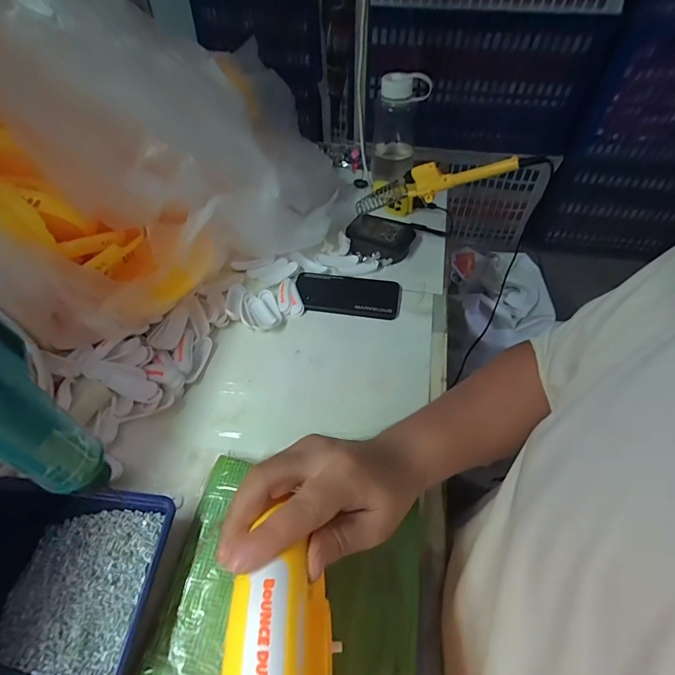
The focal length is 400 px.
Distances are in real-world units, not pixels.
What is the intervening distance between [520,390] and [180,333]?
0.414 metres

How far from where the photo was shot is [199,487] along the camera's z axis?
0.426 metres

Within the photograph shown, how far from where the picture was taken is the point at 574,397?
27.5 centimetres

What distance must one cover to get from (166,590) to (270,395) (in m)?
0.220

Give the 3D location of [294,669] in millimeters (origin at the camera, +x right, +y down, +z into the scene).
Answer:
(-19, 149, 179)

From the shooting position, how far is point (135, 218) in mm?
529

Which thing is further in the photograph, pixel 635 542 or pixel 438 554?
pixel 438 554

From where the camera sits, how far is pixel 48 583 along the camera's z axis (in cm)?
35.1

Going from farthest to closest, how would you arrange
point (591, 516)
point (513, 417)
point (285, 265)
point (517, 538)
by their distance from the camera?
point (285, 265), point (513, 417), point (517, 538), point (591, 516)

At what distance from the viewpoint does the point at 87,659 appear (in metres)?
0.303

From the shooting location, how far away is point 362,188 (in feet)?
2.569

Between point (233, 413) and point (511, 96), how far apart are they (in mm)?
1255

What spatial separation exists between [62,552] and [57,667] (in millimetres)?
95

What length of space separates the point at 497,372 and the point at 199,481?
1.087 ft

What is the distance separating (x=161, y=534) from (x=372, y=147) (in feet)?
2.400

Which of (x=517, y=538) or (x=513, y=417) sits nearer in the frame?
(x=517, y=538)

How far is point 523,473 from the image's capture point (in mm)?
296

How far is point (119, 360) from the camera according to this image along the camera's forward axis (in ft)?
1.610

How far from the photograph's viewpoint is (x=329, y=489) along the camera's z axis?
0.235 meters

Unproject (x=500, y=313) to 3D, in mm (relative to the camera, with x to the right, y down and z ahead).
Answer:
(354, -52, 865)

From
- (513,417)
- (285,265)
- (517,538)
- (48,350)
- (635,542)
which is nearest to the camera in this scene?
(635,542)

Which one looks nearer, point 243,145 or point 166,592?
point 166,592

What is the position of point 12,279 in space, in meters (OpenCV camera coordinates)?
(-0.355, -0.063, 0.435)
